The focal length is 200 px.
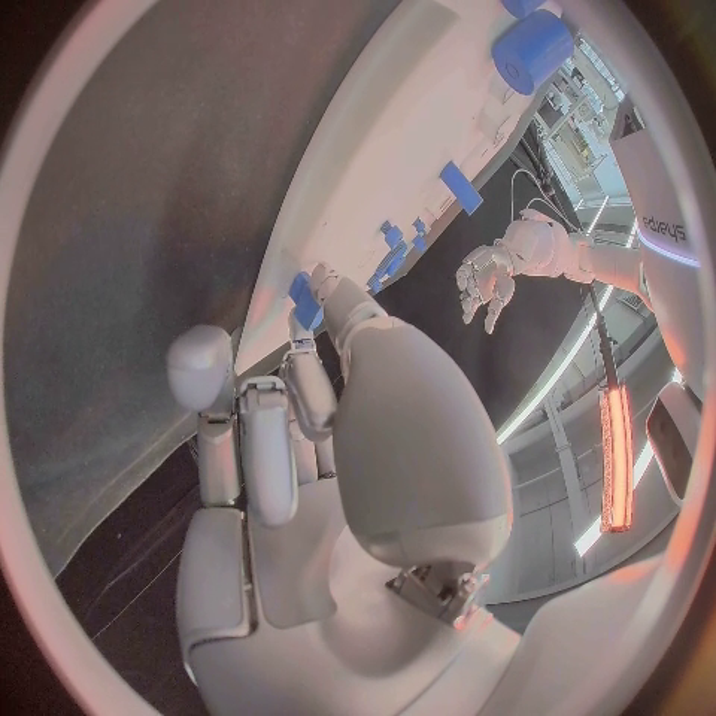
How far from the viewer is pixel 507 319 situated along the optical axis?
991 millimetres

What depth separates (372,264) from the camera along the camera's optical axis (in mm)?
249

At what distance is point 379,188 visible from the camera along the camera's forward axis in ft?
0.281

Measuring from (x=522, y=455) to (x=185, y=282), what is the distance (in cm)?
362.3

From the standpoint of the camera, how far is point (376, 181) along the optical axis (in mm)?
78

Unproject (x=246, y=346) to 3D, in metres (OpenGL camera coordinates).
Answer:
(-0.081, 0.007, -0.143)

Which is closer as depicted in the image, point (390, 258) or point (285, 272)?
point (285, 272)

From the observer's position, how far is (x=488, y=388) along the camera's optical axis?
43.02 inches

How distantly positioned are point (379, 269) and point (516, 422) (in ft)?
9.374

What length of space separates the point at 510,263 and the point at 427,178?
0.307 meters

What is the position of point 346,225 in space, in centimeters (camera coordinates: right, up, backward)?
(-0.2, 5.3, -9.3)

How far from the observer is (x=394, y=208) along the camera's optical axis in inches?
4.77

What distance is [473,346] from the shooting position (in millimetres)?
1044

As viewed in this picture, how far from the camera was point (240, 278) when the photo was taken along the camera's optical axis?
0.088 meters

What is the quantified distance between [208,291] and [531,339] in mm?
1546

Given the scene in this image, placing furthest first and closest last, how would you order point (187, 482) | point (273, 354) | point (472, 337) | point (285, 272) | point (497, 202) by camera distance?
point (472, 337) → point (497, 202) → point (187, 482) → point (273, 354) → point (285, 272)

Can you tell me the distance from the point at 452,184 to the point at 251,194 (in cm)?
15.0

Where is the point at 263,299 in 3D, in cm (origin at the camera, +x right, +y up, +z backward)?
(-5.2, 2.8, -11.0)

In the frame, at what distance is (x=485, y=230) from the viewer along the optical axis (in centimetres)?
76.0

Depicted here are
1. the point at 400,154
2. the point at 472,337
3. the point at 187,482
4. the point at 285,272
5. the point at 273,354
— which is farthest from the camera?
the point at 472,337

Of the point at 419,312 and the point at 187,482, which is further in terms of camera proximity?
the point at 419,312

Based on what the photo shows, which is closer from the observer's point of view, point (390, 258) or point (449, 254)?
point (390, 258)
